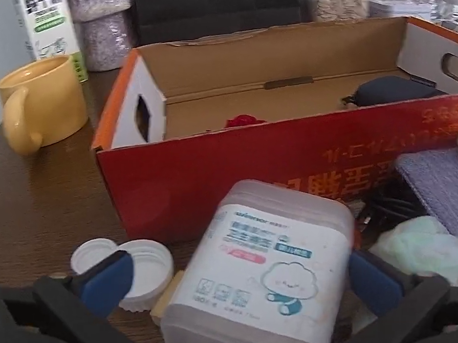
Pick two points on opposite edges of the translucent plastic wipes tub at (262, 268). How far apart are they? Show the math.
Physical size ~ 6.0 cm
Opposite edges: (190, 260), (341, 299)
Apparent size = sqrt((341 - 190)**2 + (299 - 260)**2) = 156 px
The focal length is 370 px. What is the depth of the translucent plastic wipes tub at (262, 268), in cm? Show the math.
Distance = focal length * physical size / apparent size = 370 * 6.0 / 156 = 14.2 cm
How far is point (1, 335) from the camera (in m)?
0.06
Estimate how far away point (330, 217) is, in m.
0.15
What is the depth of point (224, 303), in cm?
12.2
